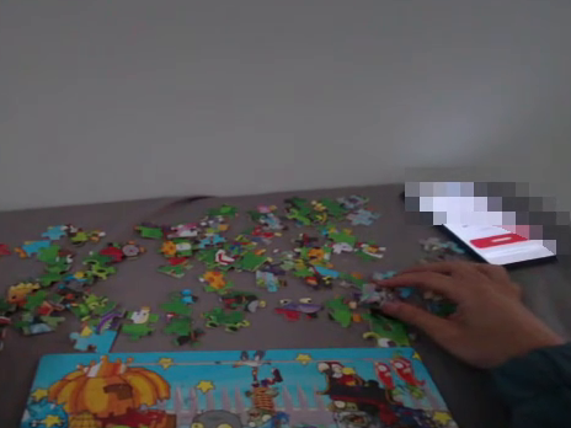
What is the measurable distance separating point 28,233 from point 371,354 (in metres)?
0.374

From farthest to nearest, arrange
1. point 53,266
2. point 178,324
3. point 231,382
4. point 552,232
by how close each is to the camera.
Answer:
point 552,232
point 53,266
point 178,324
point 231,382

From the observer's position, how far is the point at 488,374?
0.284 metres

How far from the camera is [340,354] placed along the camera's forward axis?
0.309 meters

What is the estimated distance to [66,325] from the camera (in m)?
0.287

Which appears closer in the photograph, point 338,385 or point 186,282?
point 338,385

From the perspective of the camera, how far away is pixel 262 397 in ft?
0.851

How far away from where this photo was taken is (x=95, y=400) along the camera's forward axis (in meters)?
0.229

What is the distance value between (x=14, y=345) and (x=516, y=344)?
0.370 metres

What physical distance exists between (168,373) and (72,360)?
7.9cm

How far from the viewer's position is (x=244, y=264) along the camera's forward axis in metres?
0.388

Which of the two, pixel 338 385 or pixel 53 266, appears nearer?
pixel 338 385

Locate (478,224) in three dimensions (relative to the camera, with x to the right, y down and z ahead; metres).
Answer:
(0.193, 0.021, 0.478)

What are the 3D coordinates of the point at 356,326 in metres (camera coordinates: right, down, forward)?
(0.063, 0.127, 0.341)

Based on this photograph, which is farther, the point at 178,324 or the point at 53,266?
the point at 53,266

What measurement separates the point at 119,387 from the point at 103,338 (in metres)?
0.058

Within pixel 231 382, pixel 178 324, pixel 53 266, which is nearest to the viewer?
pixel 231 382

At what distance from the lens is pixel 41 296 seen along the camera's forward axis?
0.306 m

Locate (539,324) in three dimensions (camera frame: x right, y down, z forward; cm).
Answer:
(17.0, 10.3, 30.0)

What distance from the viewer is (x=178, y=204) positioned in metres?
0.466

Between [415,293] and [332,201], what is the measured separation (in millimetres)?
177

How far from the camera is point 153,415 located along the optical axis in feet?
0.748

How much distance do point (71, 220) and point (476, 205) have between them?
44.1 cm
